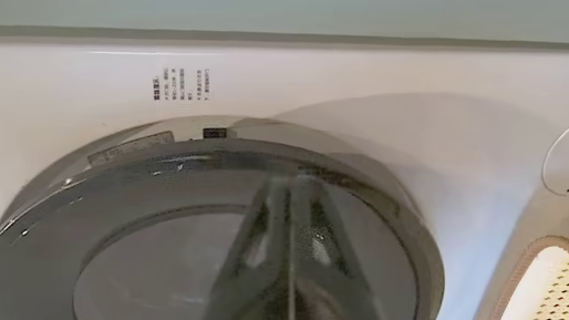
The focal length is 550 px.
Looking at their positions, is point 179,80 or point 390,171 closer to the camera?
point 179,80

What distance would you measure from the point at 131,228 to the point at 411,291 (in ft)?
0.92

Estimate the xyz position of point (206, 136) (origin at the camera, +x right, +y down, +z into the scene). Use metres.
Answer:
(-0.062, -0.018, 0.434)

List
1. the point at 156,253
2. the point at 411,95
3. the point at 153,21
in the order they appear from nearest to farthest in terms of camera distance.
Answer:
the point at 153,21
the point at 411,95
the point at 156,253

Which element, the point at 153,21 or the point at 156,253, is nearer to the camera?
the point at 153,21

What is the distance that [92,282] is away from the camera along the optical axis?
537 mm

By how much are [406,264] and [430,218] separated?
0.06 meters

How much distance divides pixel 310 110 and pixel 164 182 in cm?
13.3

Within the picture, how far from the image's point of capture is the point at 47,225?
44.8 centimetres

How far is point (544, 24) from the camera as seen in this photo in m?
0.44

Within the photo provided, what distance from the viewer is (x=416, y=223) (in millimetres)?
491

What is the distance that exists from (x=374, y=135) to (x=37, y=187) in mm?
287

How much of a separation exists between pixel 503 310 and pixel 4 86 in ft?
1.80

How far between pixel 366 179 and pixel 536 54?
0.593 ft

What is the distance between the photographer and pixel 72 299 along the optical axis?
1.774 feet

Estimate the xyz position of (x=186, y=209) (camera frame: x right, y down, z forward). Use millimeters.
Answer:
(-84, 43, 468)

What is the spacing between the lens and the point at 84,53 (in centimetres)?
40.0

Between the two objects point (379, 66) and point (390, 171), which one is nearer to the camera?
point (379, 66)

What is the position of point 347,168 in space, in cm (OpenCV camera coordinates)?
(5.1, 0.7, 44.2)

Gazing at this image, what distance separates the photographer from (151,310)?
0.60m

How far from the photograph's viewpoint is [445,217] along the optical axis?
1.834 ft

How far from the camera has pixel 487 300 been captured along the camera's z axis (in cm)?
65.8

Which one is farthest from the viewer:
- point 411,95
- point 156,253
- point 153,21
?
point 156,253
